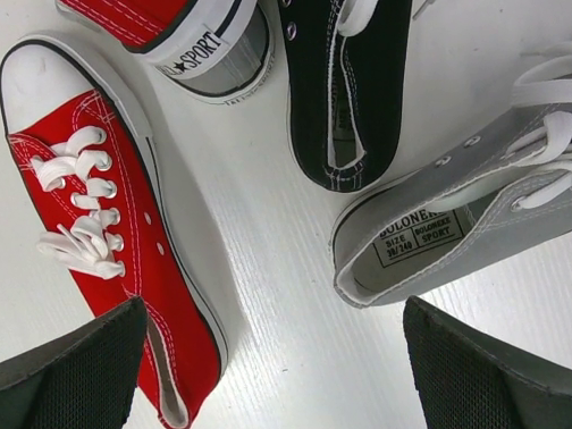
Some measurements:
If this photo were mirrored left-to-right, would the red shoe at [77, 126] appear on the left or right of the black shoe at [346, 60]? right
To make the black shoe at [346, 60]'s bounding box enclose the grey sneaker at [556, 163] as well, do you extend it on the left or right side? right
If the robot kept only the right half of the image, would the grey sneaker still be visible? yes
